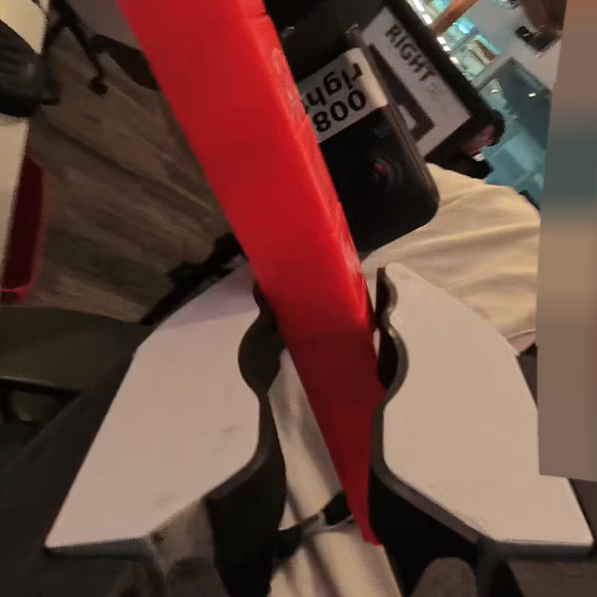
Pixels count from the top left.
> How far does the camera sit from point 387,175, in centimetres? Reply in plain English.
Looking through the camera, point 387,175 is about 19.9 centimetres away.
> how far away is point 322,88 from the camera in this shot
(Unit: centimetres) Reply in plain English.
The distance from the camera to point 322,88 is 21.2 centimetres.
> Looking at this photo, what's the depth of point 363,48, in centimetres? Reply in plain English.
Along the camera's viewing axis, point 363,48 is 20.9 centimetres out.
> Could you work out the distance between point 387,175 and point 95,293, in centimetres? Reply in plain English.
The direct distance between point 387,175 and point 95,293 works out to 136.5 centimetres.
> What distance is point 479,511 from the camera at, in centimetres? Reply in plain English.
The distance between the lens and point 479,511 is 6.5 centimetres.
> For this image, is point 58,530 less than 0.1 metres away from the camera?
yes
